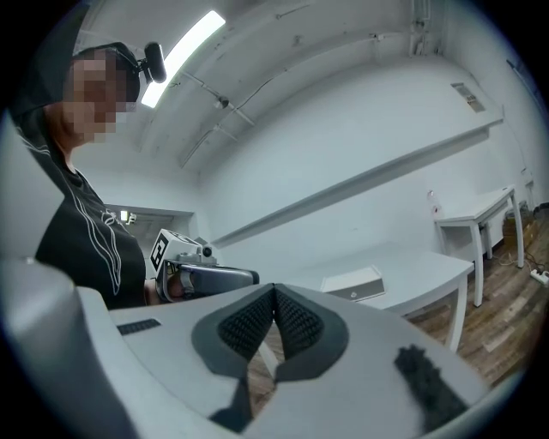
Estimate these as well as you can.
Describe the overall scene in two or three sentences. A fisheye view shows a bright room with white walls, white tables and a wood-look floor. A person in a dark top with white line patterns stands on the left, near a handheld device with a black-and-white marker on it. Dark, textured gripper fingers are in the foreground.
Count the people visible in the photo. There is one person visible.
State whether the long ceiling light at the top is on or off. On
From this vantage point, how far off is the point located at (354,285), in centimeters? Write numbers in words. Thirty-nine centimetres
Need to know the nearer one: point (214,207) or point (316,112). Point (316,112)
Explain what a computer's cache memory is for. Cache memory keeps frequently used data close to the processor so it can be accessed quickly.
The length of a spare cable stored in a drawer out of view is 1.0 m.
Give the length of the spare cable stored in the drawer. The spare cable is 1.0 m long.
